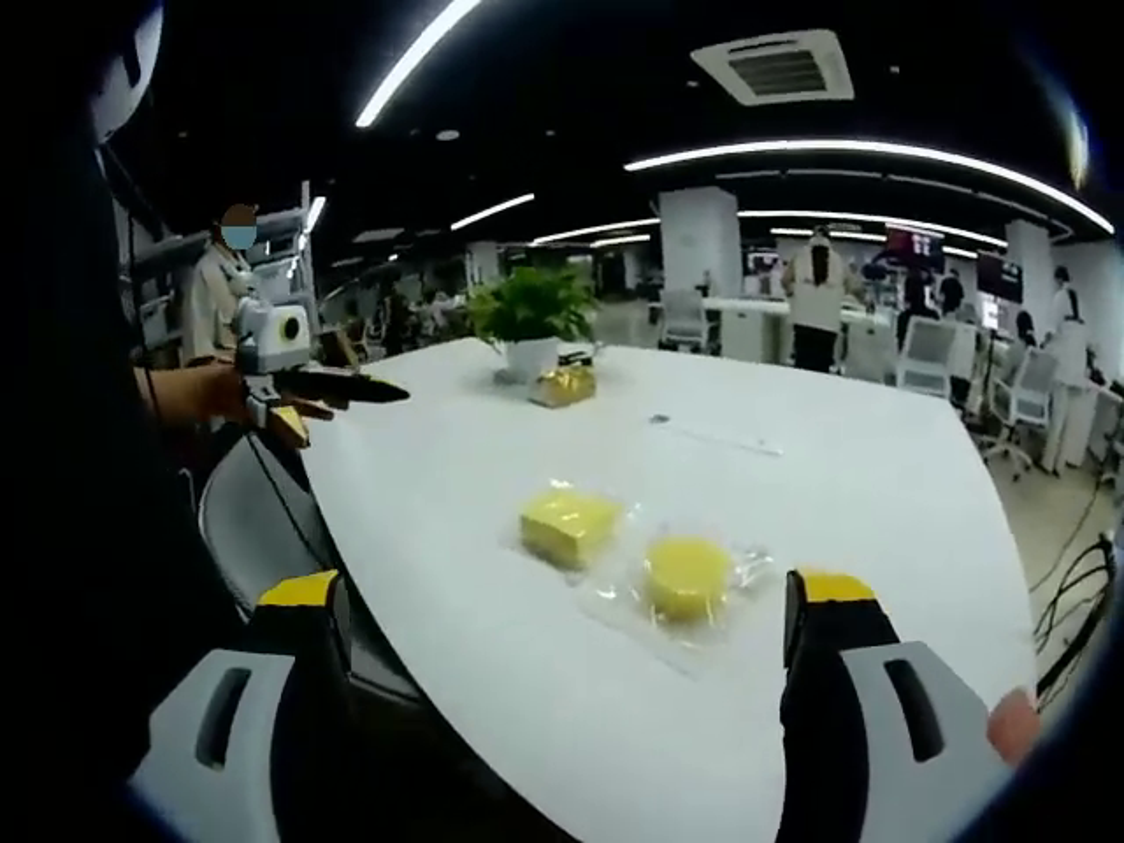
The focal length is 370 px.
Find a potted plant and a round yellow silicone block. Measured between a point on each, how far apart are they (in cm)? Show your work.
Potted plant: pixel (536, 308), depth: about 92.6 cm
Round yellow silicone block: pixel (689, 569), depth: about 29.1 cm
Offset across the image: about 45.0 cm
Depth offset = 92.6 - 29.1 = 63.5 cm
Straight-line distance = sqrt(offset across the image^2 + depth offset^2) = sqrt(45.0^2 + 63.5^2) = 77.8 cm
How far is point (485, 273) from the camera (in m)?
5.264
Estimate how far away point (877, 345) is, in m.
2.074
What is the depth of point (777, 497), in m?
0.422
